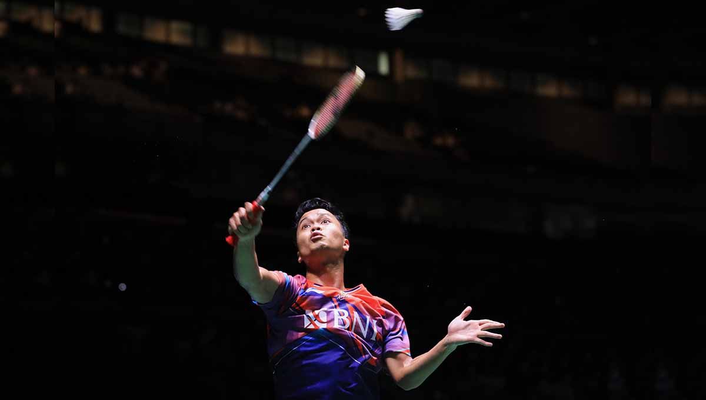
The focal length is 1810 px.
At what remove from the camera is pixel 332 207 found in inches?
352

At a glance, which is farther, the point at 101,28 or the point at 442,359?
the point at 101,28

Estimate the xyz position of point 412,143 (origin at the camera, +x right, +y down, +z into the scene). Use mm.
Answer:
(1268, -1218, 38812)

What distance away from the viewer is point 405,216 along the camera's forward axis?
3881cm

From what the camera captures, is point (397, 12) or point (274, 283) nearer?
point (274, 283)

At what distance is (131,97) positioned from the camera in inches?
1227

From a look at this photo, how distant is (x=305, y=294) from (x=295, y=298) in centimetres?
8

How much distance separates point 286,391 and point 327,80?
32566 millimetres

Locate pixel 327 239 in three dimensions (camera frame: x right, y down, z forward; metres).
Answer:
(-0.12, 0.18, 8.34)

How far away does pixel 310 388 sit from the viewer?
771 centimetres

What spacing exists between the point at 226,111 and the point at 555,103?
13.4 metres

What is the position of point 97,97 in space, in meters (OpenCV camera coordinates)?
(-4.09, -1.64, 28.95)

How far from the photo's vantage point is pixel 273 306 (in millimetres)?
7812

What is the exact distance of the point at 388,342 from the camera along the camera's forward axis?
331 inches

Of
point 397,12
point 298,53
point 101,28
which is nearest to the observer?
point 397,12

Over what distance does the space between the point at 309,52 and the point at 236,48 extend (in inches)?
84.9

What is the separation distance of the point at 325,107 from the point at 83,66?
22.0 metres

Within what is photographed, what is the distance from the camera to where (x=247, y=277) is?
730 centimetres

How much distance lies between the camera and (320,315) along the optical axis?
26.0ft

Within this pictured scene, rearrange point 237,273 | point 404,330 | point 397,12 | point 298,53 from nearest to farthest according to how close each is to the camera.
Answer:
point 237,273
point 404,330
point 397,12
point 298,53

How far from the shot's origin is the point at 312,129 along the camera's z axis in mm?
8023

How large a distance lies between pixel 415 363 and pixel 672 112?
29697mm
